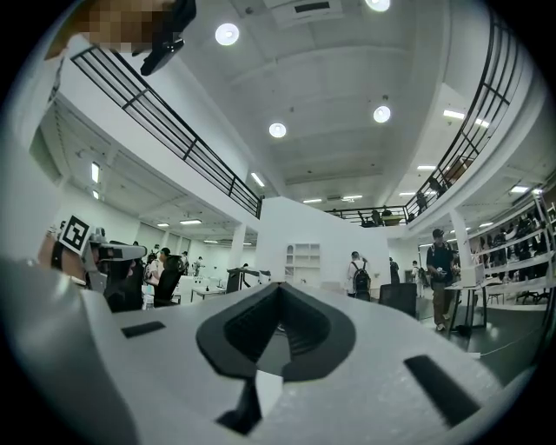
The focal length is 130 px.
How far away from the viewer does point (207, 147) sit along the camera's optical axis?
8.953 feet

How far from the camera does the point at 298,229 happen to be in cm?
400.6

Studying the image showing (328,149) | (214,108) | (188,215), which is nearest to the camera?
(214,108)

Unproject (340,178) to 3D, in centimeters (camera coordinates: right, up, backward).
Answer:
(324.1, 207.1, -644.2)

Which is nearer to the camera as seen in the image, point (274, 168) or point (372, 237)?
point (372, 237)

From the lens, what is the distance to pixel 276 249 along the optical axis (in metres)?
3.948

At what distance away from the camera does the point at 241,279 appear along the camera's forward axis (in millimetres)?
2657

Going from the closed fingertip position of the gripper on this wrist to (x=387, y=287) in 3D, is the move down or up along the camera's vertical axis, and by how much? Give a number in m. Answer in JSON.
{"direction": "down", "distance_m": 0.856}

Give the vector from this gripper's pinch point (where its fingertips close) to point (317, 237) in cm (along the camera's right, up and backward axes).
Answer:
(110.0, -53.7, -359.8)

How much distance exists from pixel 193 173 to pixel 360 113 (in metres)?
5.360

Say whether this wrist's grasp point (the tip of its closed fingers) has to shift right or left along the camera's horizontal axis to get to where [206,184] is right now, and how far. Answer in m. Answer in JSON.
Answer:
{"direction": "left", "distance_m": 1.623}

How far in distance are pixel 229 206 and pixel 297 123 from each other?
3855 mm

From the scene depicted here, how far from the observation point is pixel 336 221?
3.751 meters

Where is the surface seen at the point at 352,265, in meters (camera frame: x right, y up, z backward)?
(1.838, -1.225, -2.973)

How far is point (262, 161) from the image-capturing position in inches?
204.58

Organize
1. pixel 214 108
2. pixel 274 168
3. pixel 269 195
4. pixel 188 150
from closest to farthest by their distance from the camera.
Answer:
pixel 188 150, pixel 214 108, pixel 274 168, pixel 269 195

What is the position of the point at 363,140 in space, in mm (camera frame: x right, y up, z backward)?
(3337, 3085, -4258)

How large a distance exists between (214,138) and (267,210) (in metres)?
2.905

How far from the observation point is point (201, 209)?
11.853ft

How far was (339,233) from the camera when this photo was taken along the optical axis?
3577 millimetres

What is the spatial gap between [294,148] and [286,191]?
2895 millimetres

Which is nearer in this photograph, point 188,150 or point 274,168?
point 188,150

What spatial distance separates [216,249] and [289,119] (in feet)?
23.463

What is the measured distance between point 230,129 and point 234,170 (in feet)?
4.432

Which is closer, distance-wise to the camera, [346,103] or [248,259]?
[346,103]

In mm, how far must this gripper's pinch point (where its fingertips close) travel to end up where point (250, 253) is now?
6853

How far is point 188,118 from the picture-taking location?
226.9cm
